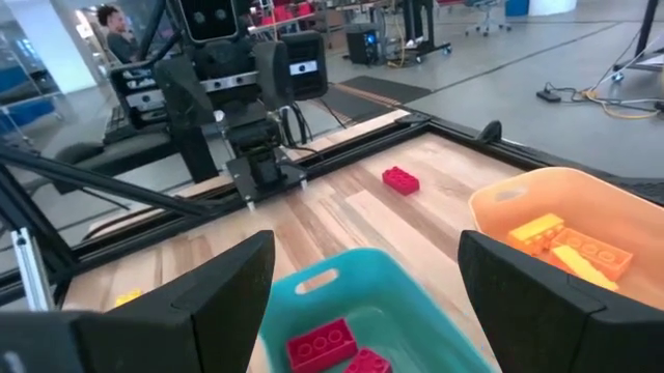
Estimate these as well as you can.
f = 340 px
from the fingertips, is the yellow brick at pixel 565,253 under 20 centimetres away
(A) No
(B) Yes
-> (A)
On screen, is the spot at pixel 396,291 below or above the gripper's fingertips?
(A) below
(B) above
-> (A)
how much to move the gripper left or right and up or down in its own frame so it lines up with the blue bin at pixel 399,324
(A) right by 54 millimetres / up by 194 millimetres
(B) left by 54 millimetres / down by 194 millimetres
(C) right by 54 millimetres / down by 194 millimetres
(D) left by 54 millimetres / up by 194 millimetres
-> (C)
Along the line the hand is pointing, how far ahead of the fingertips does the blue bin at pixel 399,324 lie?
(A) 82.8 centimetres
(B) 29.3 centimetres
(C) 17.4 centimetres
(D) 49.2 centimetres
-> (C)
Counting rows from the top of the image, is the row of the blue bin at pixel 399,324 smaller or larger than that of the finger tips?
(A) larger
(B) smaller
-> (A)
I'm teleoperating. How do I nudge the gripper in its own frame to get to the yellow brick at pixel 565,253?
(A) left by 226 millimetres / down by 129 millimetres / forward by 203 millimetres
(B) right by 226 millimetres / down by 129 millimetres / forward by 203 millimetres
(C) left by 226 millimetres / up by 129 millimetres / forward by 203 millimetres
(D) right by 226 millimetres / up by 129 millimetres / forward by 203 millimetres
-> (B)
